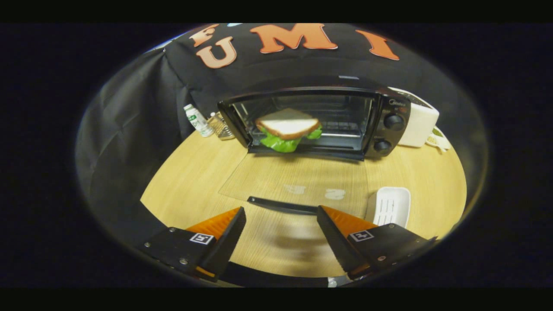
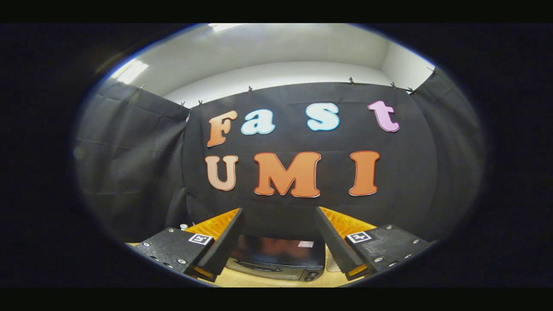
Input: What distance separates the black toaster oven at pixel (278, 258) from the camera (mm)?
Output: 446 millimeters
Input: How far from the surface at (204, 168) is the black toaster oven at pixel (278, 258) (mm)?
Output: 907 millimeters
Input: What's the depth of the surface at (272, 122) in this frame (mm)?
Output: 857 millimeters
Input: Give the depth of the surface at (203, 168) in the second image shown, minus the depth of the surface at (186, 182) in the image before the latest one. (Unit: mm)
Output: 619 millimeters
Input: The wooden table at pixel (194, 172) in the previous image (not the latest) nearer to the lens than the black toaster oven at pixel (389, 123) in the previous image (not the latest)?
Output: no
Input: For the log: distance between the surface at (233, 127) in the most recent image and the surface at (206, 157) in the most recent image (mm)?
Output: 350 millimeters
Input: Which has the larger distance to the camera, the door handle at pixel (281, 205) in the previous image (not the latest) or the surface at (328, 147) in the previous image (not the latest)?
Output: the surface at (328, 147) in the previous image (not the latest)
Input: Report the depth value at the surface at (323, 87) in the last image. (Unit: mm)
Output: 784 millimeters
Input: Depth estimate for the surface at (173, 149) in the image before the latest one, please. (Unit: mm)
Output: 1019 millimeters
